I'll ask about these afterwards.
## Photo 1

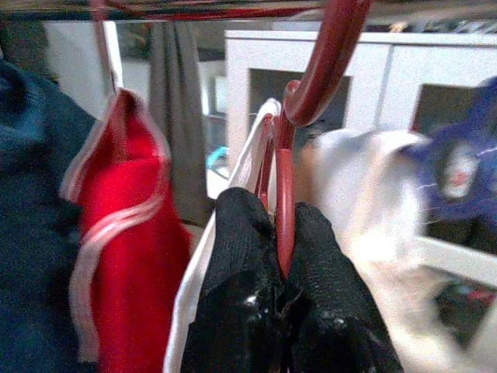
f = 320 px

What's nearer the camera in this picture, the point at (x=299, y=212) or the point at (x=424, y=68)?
the point at (x=299, y=212)
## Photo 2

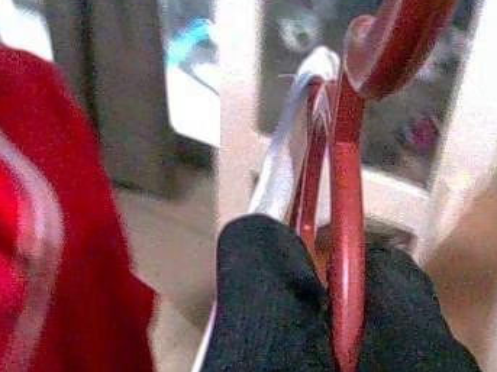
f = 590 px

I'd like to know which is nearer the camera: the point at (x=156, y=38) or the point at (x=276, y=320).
the point at (x=276, y=320)
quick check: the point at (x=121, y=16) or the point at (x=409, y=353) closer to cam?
the point at (x=409, y=353)
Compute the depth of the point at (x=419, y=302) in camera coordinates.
approximately 0.073 m
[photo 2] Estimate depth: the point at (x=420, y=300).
approximately 0.073 m
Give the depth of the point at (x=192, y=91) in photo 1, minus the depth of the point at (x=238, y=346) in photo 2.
1.040 m
